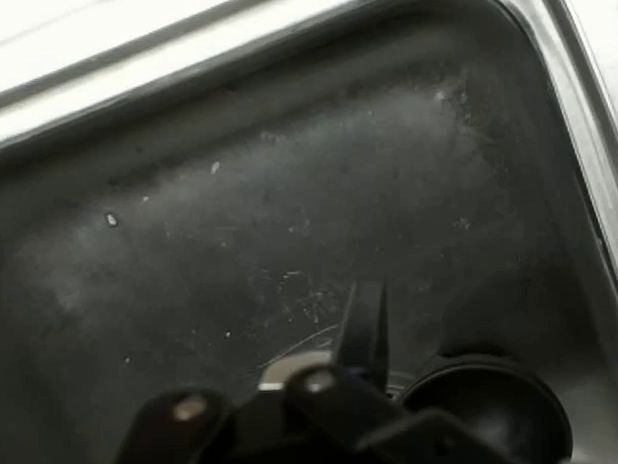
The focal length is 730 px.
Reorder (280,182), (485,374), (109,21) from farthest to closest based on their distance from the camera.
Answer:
(280,182), (485,374), (109,21)

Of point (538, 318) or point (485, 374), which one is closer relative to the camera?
point (485, 374)

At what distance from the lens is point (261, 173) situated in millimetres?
489

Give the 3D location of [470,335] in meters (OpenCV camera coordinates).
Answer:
(0.113, 0.073, 0.506)

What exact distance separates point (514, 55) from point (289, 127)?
17.4 cm

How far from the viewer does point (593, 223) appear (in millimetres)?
353

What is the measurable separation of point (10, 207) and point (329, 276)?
20.1cm

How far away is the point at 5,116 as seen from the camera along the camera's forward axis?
14.56 inches

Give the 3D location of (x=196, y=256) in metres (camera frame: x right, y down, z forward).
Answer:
(-0.072, 0.016, 0.508)

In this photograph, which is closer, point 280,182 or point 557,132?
point 557,132

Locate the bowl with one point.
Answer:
(515,412)

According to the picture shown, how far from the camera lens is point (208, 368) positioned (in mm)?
530

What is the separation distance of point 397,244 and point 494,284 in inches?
2.89

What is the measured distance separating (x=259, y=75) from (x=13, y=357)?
0.794 ft

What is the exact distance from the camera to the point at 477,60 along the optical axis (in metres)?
0.44

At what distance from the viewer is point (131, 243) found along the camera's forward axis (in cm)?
50.9

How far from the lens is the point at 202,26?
1.141 ft

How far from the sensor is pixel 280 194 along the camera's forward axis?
1.613 feet
